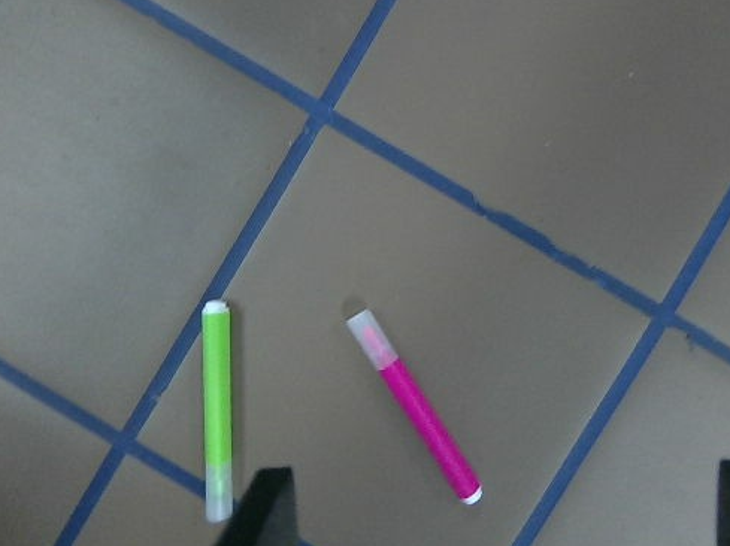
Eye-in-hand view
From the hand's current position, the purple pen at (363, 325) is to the left.
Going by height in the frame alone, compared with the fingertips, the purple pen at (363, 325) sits higher.
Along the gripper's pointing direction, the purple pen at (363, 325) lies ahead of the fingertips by 25.4 centimeters.
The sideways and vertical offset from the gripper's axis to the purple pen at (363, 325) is 6.5 centimeters to the left and 2.8 centimeters down.
